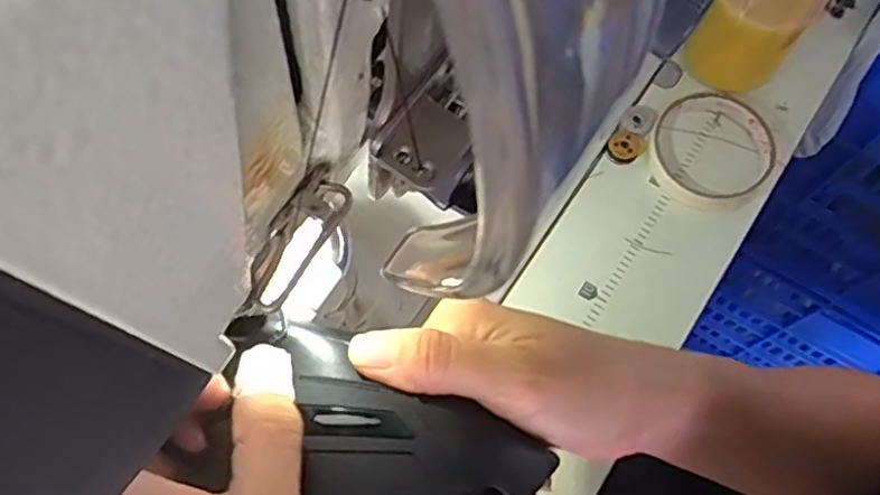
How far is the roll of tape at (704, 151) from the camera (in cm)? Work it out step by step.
Endpoints: (649, 151), (776, 151)
Physical size: about 9.0 cm
Size in the image = 776 - 649 = 127 px
Focal length: about 700 px
Depth = focal length * physical size / size in the image = 700 * 9.0 / 127 = 49.6 cm
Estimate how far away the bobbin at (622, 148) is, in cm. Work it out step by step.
Endpoints: (605, 146), (645, 146)
Physical size: about 2.9 cm
Size in the image = 645 - 605 = 40 px
Depth = focal length * physical size / size in the image = 700 * 2.9 / 40 = 50.8 cm
